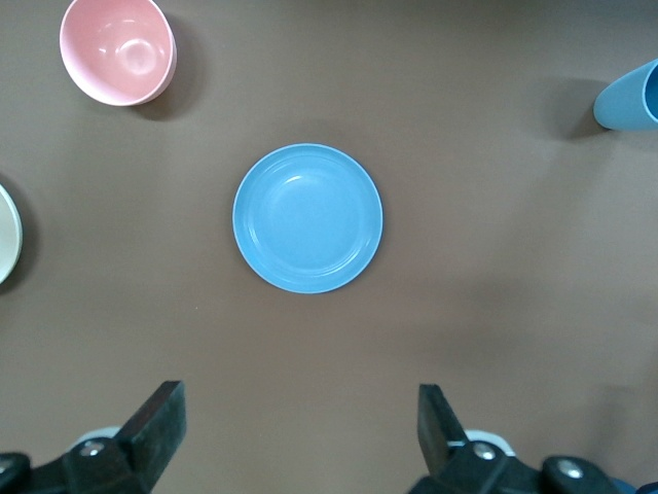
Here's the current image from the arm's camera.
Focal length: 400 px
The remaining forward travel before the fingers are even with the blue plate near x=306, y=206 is 39.2 cm.
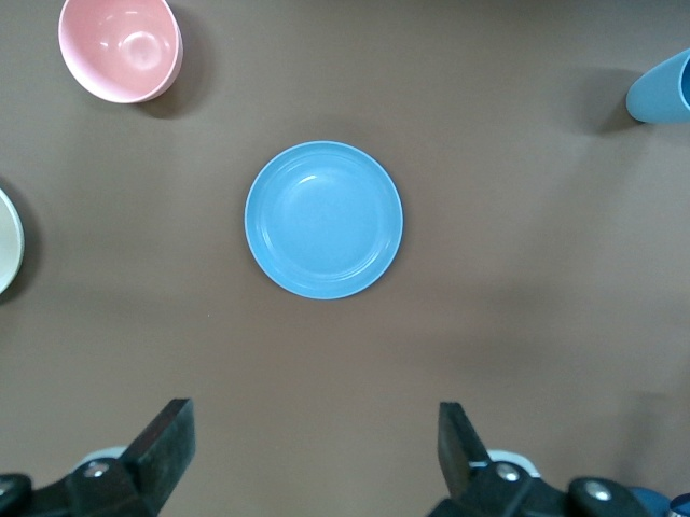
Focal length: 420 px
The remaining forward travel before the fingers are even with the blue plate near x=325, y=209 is 39.0 cm.
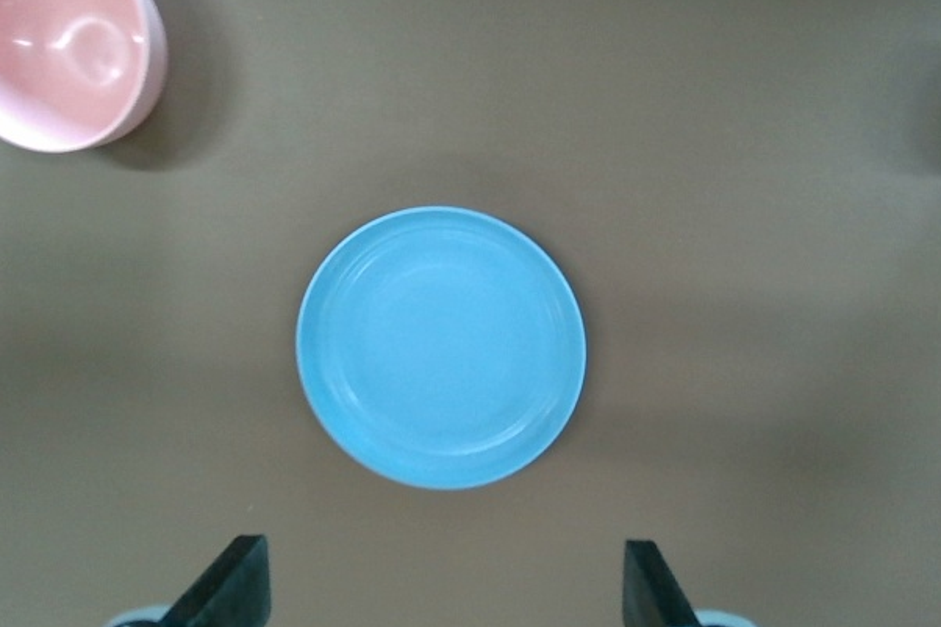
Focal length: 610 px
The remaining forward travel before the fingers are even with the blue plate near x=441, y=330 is 27.4 cm.
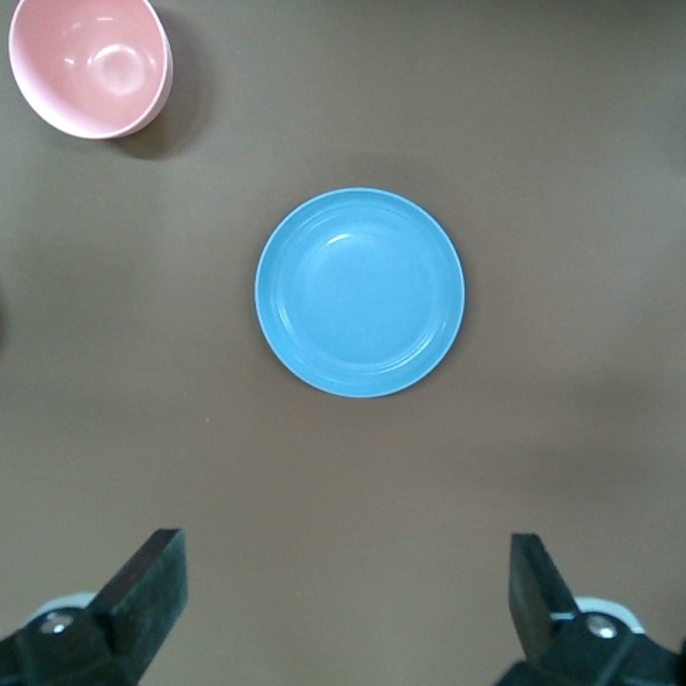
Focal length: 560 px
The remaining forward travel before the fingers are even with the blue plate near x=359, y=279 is 39.1 cm.
